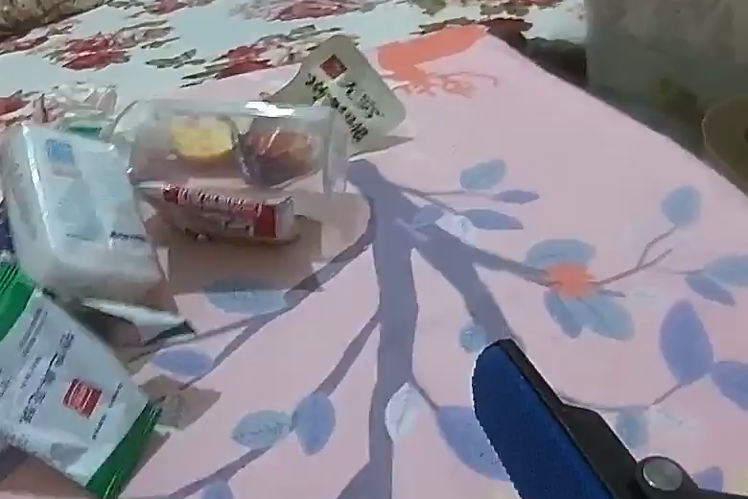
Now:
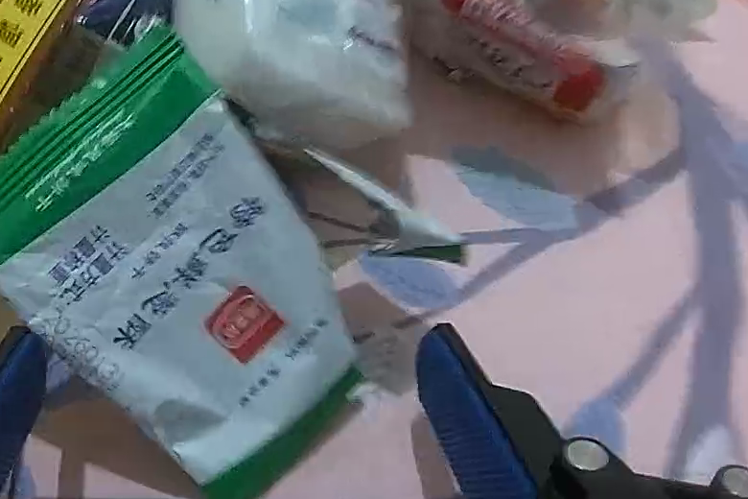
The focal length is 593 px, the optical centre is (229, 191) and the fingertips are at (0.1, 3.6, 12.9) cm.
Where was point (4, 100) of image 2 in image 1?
out of view
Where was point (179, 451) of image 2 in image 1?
[69, 471]
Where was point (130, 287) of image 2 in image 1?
[21, 393]
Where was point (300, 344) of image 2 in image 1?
[113, 399]
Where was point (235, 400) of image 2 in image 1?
[90, 437]
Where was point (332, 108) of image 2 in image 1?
[112, 280]
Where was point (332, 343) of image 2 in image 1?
[130, 395]
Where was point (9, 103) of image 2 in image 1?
out of view
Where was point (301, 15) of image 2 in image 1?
[80, 234]
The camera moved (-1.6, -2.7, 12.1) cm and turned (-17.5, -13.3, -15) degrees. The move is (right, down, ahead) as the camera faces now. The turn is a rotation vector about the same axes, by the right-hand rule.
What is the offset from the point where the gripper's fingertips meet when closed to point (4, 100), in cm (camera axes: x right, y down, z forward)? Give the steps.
Match in image 1: out of view, so can't triangulate
Depth by eye ≈ 13.2 cm
Right of the camera ≈ -5.3 cm
Down from the camera ≈ -2.1 cm
Offset = (right, down, depth) - fingertips = (-5.3, -2.1, 13.2) - (0.1, 3.6, 12.9) = (-5.4, -5.7, 0.3) cm
Would closing now pinch that exact spot? no
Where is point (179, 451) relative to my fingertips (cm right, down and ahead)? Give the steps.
Match in image 1: (69, 471)
Lens distortion: too large to triangulate
Depth by eye ≈ 11.4 cm
Right of the camera ≈ -1.0 cm
Down from the camera ≈ 5.4 cm
Offset = (right, down, depth) - fingertips = (-1.0, 5.4, 11.4) - (0.1, 3.6, 12.9) = (-1.1, 1.8, -1.5) cm
Would closing now pinch that exact spot? maybe
